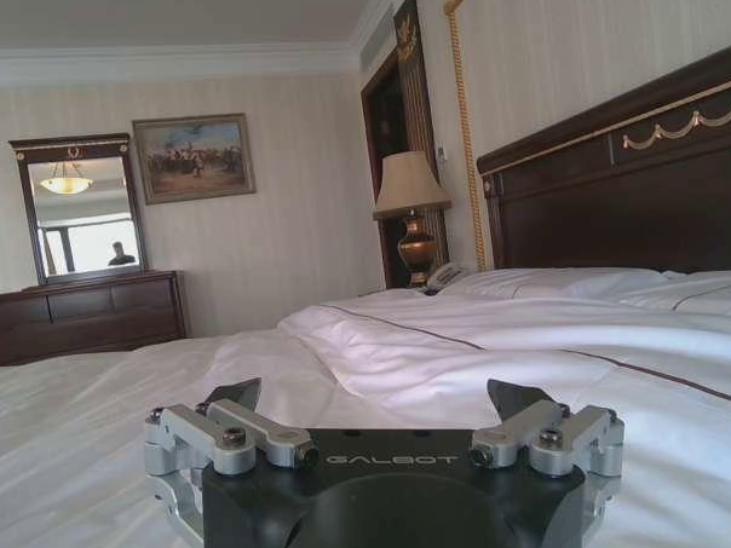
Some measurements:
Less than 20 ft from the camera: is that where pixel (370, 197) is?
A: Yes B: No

A

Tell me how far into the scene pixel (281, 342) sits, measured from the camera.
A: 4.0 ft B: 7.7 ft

A

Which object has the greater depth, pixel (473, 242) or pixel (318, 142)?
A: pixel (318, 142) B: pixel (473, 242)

A

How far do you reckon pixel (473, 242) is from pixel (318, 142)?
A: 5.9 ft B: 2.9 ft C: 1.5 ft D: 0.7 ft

A

